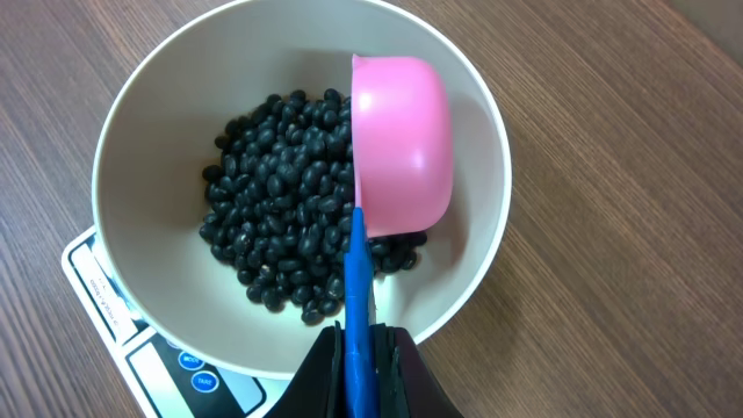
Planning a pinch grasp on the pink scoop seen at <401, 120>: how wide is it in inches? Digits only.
1.3
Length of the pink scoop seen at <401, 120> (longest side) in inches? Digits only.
2.6
